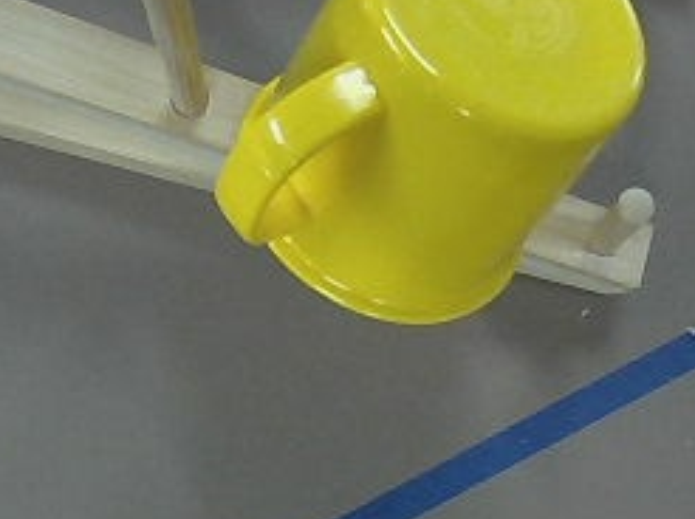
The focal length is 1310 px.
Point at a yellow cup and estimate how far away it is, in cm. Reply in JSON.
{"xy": [467, 63], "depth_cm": 25.7}
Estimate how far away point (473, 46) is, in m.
0.259
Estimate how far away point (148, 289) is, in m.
0.365
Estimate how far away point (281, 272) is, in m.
0.367
